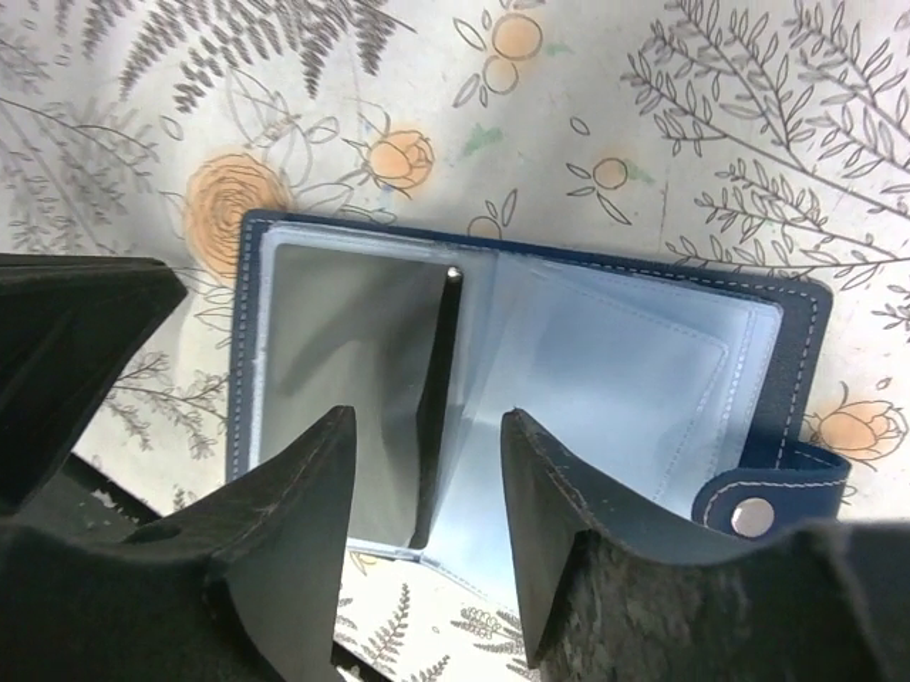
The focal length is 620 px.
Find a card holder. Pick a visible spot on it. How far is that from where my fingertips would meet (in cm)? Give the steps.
Where the fingertips would meet: at (427, 423), depth: about 14.9 cm
Card holder: at (653, 355), depth: about 16.0 cm
Ahead = object depth - fingertip depth = 16.0 - 14.9 = 1.1 cm
Right of the fingertips: about 5.9 cm
Down from the fingertips: about -1.6 cm
Total distance = sqrt(ahead^2 + right^2 + down^2) = sqrt(1.1^2 + 5.9^2 + (-1.6)^2) = 6.2 cm
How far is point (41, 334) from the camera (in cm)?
15.9
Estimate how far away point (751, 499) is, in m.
0.136
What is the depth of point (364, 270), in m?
0.174
